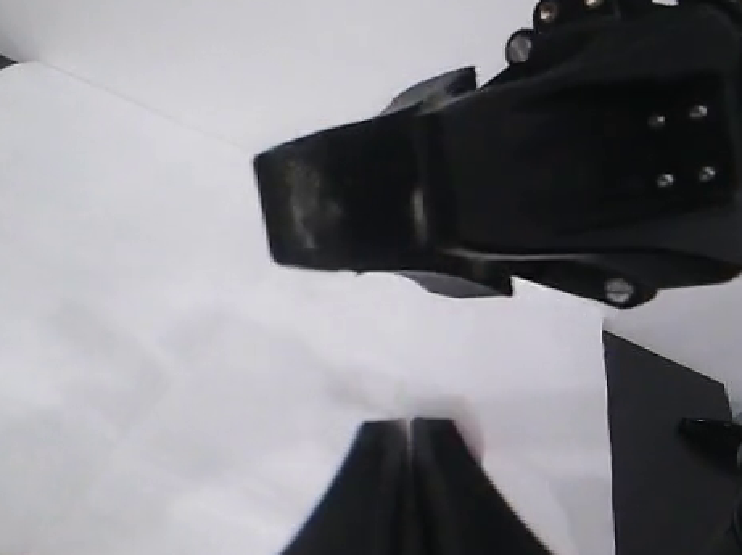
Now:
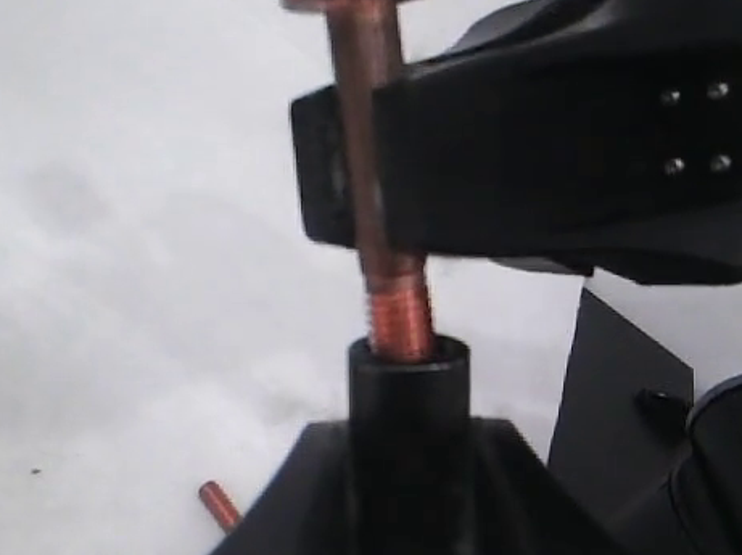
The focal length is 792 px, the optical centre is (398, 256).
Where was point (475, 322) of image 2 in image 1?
[516, 389]
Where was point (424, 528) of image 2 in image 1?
moved
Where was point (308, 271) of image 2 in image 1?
[356, 377]
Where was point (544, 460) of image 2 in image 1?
[609, 511]
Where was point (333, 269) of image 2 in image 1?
[378, 370]
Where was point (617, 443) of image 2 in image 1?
[671, 477]
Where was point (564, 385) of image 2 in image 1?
[609, 431]
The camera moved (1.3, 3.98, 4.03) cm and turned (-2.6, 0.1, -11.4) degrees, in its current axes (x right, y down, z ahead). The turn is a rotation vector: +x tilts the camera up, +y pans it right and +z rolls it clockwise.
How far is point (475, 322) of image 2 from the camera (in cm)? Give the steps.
Match in image 1: (516, 389)
Lens distortion: small
Without the rotation = (516, 389) rotated by (2.6, -0.1, 11.4) degrees = (489, 373)
Disparity in y = 373 - 322 = 51 px
Pixels from centre = 373 - 256 = 117 px
Depth = (focal length * move down - pixels from centre * move ahead) / disparity = (792 * 3.98 - 117 * 4.03) / 51 = (3152.16 - 471.51) / 51 = 2680.65 / 51 = 52.6 cm
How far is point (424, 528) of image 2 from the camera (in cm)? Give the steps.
Match in image 1: it moved, so can't triangulate
Depth: about 10.3 cm
